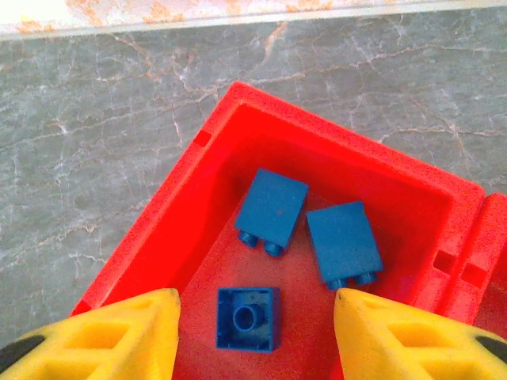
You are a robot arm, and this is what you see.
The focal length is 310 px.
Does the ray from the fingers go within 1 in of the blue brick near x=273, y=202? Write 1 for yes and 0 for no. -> 1
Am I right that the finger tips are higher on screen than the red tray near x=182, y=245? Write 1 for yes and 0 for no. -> 0.
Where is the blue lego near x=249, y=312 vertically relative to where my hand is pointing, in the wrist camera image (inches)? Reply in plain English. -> To line the gripper up with the blue lego near x=249, y=312 in its own frame, it must move 2.5 in down.
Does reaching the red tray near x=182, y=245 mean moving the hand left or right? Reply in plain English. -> The side of the gripper that the red tray near x=182, y=245 is on is the left.
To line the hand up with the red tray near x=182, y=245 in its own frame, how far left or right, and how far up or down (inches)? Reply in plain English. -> The in-plane displacement from the gripper axis to the red tray near x=182, y=245 amounts to 1.6 in left and 1.1 in down.
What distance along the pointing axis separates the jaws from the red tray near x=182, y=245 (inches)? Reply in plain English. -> To be level with the red tray near x=182, y=245, the gripper must still advance 2.7 in.
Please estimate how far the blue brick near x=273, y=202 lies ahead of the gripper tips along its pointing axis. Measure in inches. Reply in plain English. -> Measured along the approach axis, the fingertips are short of the blue brick near x=273, y=202 by 3.4 in.
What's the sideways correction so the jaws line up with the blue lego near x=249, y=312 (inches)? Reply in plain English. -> Relative to the jaws, the side-to-side position of the blue lego near x=249, y=312 is 0.2 in left.
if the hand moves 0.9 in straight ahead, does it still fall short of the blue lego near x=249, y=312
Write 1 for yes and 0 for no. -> 1
